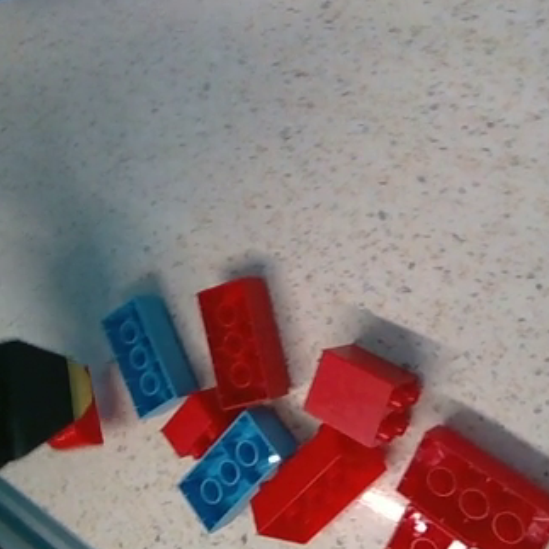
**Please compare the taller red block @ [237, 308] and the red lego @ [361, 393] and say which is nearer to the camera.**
the red lego

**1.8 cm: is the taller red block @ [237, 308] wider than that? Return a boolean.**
true

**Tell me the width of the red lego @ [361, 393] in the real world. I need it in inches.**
~1.9 in

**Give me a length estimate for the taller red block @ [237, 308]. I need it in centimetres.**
~6.4 cm

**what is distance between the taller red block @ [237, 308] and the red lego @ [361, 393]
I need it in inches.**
~3.3 in

